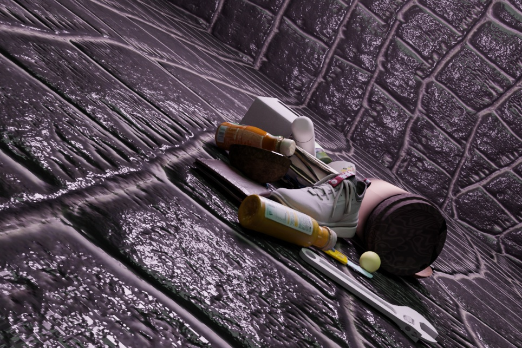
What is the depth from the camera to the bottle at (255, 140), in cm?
100.8
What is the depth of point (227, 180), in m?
0.840
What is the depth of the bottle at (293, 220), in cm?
80.1
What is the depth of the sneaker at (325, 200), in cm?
94.4
